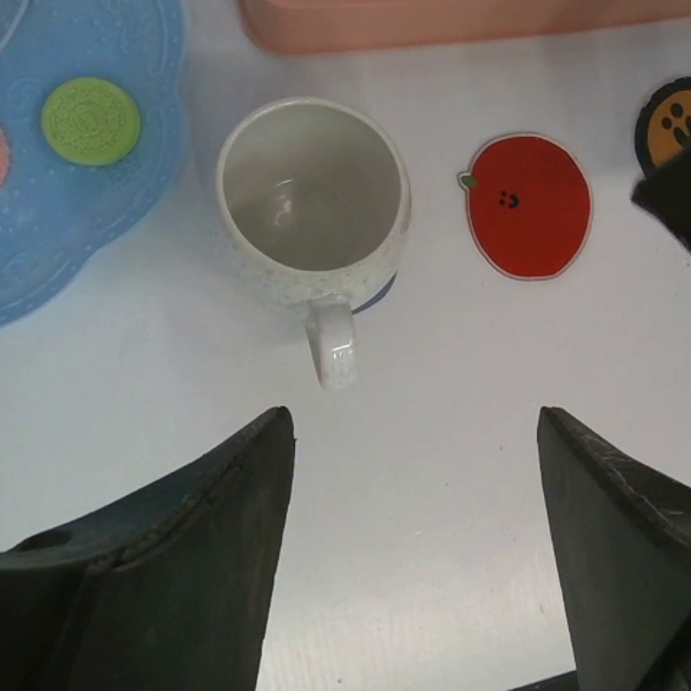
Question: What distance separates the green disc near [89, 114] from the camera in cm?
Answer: 30.6 centimetres

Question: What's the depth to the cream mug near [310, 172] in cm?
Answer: 31.7 centimetres

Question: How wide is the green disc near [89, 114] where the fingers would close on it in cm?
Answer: 4.6 centimetres

